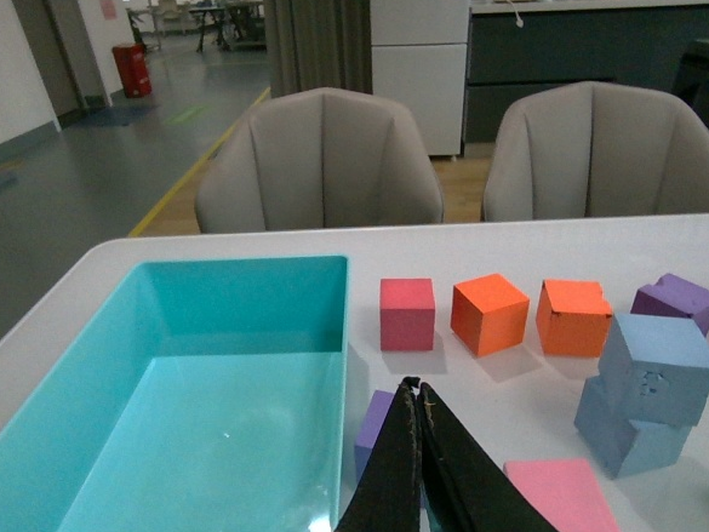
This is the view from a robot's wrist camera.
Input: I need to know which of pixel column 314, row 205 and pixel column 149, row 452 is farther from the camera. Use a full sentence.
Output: Ranking pixel column 314, row 205 and pixel column 149, row 452 by depth, the farther comes out as pixel column 314, row 205.
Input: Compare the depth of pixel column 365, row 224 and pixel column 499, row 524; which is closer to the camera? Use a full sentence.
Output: In the depth comparison of pixel column 365, row 224 and pixel column 499, row 524, the closer one is pixel column 499, row 524.
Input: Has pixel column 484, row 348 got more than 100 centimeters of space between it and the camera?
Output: no
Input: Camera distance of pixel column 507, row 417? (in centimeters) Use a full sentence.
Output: The distance from the camera to pixel column 507, row 417 is 45.6 centimeters.
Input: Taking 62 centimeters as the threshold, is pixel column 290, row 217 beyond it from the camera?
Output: yes
